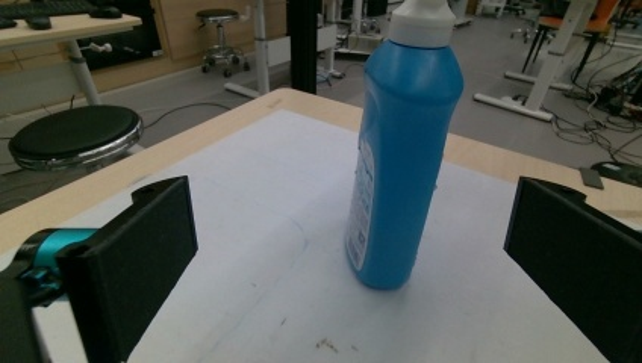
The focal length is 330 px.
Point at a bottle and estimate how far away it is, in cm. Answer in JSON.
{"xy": [414, 73], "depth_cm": 16.6}
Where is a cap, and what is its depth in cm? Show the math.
Position in the image: (421, 21)
Edges: (391, 24), (453, 24)
Size in the image = 453 - 391 = 62 px
True size ≈ 3.1 cm
Distance from the camera = focal length · true size / size in the image = 330 · 3.1 / 62 = 16.5 cm
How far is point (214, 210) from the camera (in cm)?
32.0
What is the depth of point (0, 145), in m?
1.456
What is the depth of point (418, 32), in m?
0.165
